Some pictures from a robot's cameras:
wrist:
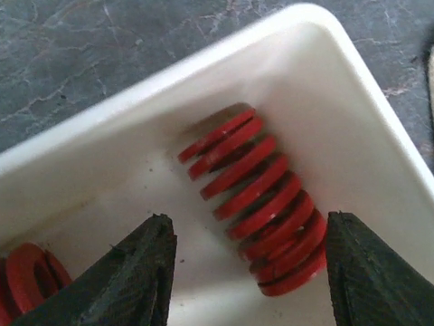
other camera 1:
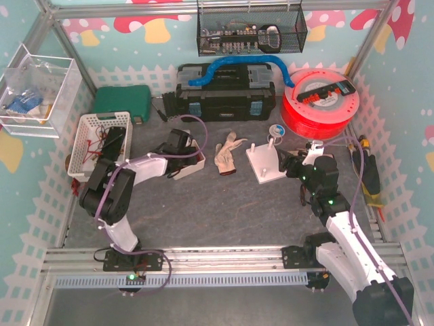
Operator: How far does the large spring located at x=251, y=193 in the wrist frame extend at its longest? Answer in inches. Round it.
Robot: about 2 inches
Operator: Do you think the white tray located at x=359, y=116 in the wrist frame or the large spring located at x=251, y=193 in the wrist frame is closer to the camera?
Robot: the white tray
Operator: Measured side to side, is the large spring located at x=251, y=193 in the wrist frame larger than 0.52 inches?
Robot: yes
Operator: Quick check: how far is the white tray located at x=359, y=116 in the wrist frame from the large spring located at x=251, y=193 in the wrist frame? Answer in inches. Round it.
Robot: about 2 inches
